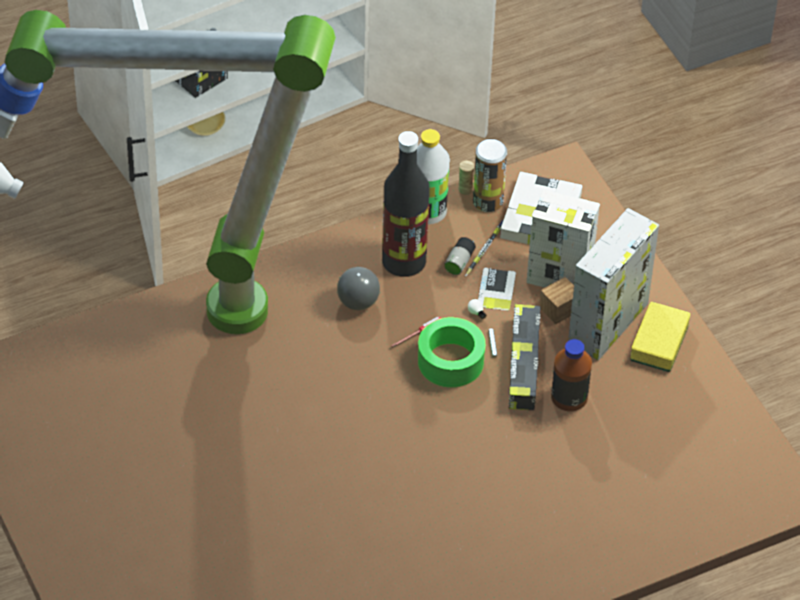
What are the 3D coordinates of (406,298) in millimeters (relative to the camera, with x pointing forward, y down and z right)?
(4915, -3, 11)

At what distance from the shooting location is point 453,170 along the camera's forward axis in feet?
19.831

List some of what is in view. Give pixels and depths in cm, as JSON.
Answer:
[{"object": "box", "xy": [524, 357], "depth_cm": 478.8}, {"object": "bottle", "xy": [405, 213], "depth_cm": 482.2}]

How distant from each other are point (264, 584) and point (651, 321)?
809mm

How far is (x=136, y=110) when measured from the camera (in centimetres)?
560.5

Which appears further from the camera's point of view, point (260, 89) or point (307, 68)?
point (260, 89)

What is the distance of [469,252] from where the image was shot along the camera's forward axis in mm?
4951

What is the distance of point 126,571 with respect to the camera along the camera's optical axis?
14.915 feet

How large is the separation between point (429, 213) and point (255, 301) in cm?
35.7

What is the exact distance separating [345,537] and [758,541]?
650mm

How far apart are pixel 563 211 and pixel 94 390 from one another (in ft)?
2.700

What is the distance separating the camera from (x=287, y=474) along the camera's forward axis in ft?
15.333

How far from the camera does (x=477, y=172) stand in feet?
16.335

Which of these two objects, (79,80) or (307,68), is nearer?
(307,68)

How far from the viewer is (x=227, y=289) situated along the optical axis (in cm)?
480.2

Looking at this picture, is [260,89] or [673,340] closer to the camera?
[673,340]

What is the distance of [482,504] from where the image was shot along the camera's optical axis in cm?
464.4

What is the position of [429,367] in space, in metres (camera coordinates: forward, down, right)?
(4.777, 0.110, 0.048)
